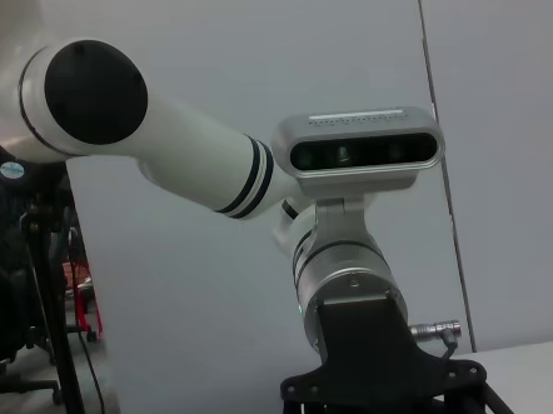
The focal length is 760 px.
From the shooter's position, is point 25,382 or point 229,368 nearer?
point 229,368

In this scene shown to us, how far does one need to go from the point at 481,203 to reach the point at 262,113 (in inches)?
9.81

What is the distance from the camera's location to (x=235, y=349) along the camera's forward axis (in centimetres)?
85.3

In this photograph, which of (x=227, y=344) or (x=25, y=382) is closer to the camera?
(x=227, y=344)

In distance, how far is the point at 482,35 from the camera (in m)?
0.766

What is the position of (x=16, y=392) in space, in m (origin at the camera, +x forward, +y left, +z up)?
(3.064, 1.029, -0.736)

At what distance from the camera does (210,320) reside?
85.1 centimetres

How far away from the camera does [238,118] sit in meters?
0.799

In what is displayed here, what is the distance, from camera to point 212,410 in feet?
2.846

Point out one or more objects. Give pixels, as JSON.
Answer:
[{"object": "fan stand", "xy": [64, 380]}]

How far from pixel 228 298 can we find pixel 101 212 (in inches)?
6.64

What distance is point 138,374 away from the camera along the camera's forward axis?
87.1 centimetres

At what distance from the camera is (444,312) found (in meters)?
0.813

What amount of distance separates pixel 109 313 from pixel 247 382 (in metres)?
0.174

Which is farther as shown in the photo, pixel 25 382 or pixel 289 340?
pixel 25 382

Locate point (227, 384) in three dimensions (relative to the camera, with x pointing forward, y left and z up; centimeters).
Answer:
(86.1, 5.6, -20.1)

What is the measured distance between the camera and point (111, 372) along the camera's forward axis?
34.38 inches

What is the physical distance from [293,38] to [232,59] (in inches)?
2.65
